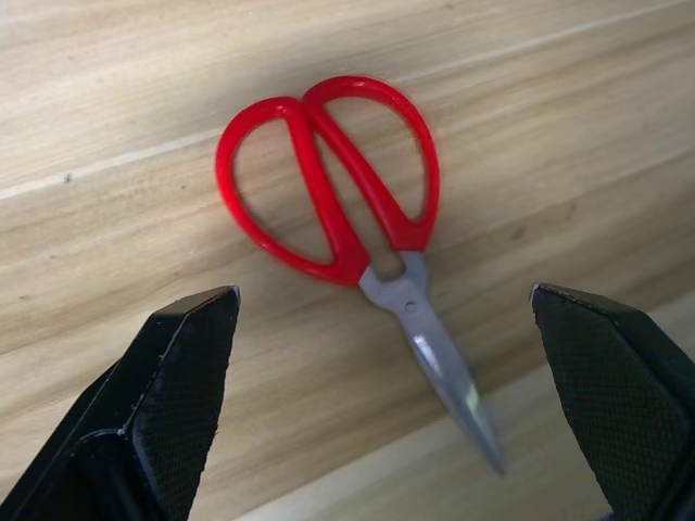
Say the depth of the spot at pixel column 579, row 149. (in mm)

206 mm

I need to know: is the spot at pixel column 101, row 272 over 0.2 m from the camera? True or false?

false

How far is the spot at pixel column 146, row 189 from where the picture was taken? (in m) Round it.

0.17 m

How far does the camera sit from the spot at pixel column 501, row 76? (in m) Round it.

0.21 m

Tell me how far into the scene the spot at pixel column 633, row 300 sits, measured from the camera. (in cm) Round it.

18 cm

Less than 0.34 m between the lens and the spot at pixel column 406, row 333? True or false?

true

